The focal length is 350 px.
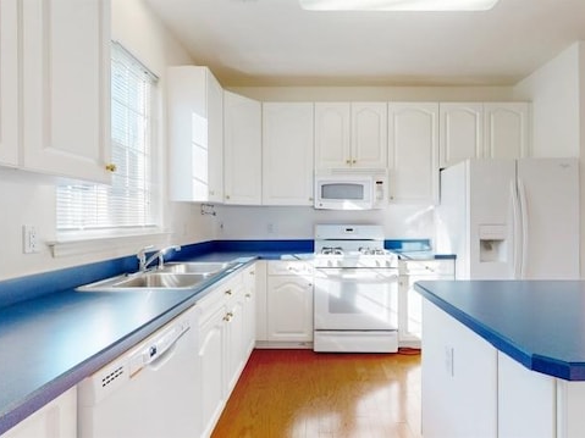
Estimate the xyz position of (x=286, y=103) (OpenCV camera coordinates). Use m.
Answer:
(-0.05, -1.11, 3.39)

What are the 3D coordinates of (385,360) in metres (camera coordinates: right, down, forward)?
(0.78, 1.19, 2.92)

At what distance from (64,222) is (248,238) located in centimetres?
216

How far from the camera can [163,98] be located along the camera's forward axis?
2.61 meters

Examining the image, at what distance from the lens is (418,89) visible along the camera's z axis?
11.8 feet

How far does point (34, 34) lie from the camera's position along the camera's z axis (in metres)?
1.09

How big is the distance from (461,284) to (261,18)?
216 centimetres

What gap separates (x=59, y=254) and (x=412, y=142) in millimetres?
2907

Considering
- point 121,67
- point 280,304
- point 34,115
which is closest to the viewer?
point 34,115

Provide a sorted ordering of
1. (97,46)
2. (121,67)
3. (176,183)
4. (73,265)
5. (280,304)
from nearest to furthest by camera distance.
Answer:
1. (97,46)
2. (73,265)
3. (121,67)
4. (176,183)
5. (280,304)

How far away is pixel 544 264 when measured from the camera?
2632 millimetres

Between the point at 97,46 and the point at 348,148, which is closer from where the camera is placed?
the point at 97,46

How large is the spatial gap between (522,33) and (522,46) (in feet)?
0.79

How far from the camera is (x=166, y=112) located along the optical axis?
2666 millimetres

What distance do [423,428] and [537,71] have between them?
3259mm

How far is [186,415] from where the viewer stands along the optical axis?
60.1 inches

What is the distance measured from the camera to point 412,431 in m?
1.99

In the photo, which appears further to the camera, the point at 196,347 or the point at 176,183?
the point at 176,183

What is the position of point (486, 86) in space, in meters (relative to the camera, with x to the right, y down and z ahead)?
(2.03, -1.38, 3.54)

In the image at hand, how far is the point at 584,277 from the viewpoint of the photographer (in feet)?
8.81

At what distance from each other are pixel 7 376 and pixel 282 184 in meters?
2.75

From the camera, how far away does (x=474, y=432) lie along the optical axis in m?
1.17

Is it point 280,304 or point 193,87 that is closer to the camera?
point 193,87
